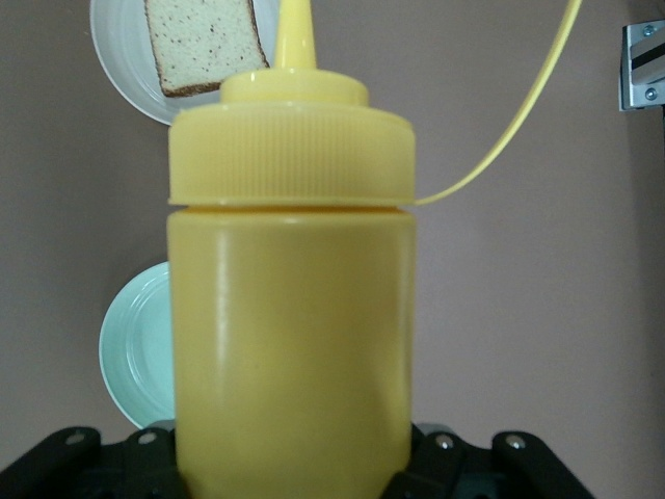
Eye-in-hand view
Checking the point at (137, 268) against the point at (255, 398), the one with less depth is the point at (255, 398).
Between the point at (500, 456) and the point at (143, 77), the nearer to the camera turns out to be the point at (500, 456).
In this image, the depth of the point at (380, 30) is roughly 40.0 cm.
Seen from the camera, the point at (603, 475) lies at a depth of 44.8 cm.
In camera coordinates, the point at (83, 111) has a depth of 40.6 cm.
